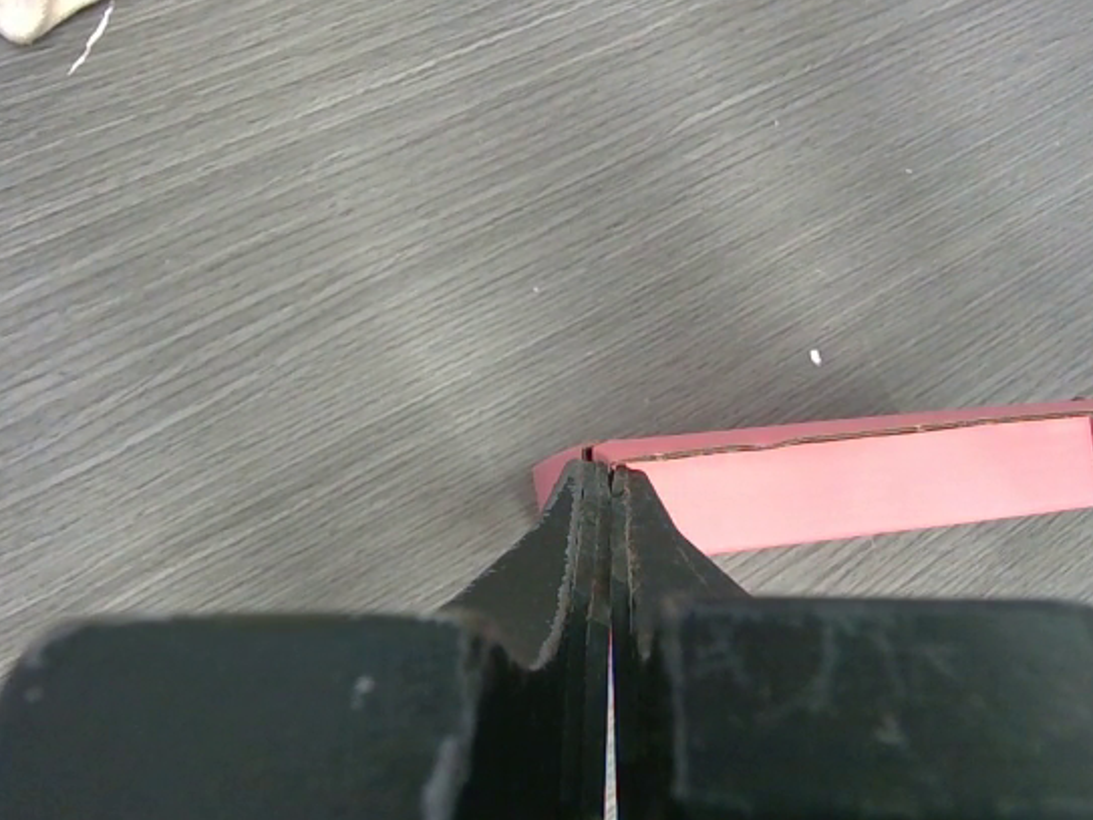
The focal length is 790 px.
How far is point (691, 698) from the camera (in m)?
0.033
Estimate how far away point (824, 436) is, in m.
0.167
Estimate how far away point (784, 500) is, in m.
0.165
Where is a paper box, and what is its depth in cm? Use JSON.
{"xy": [747, 488], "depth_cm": 16.2}
